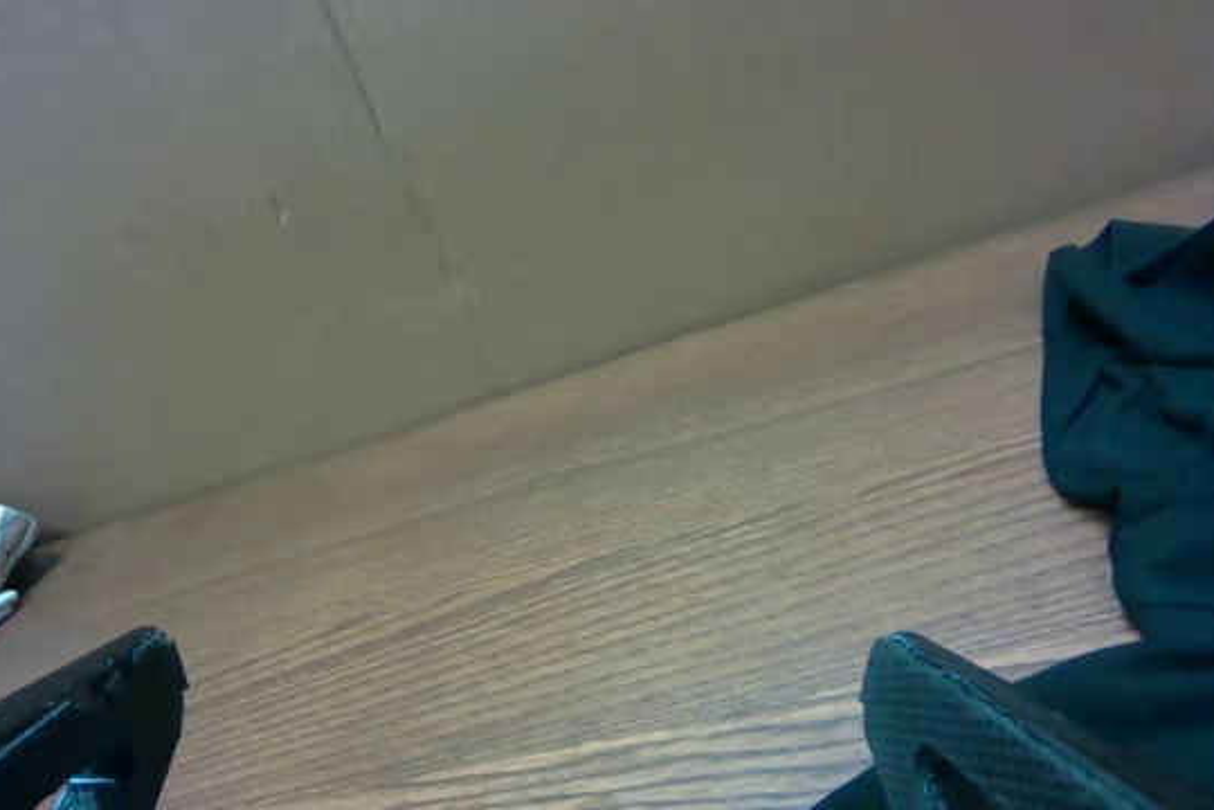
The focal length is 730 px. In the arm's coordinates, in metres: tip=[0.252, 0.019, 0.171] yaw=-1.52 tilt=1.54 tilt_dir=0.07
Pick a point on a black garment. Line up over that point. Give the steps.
Black garment: at (1145, 291)
Where the gripper would land: below the image
Error right in the image ≈ 0.285 m
Error up in the image ≈ 0.298 m
Image right, in the arm's axes = (cos(yaw), sin(yaw)) = (cos(-1.52), sin(-1.52)) = (0.051, -0.999)
Image up, in the arm's axes = (-sin(yaw), cos(yaw)) = (0.999, 0.051)
Move = error right × image right + error up × image up = 0.285 × (0.051, -0.999) + 0.298 × (0.999, 0.051) = (0.312, -0.270) m
Goal = tip + move = (0.252, 0.019) + (0.312, -0.270) = (0.564, -0.251) m
Length of the move = √(0.312² + (-0.270)²) = 0.413 m
Lined up to begin with (within 0.02 m)? 0.413 ≥ 0.02, so no
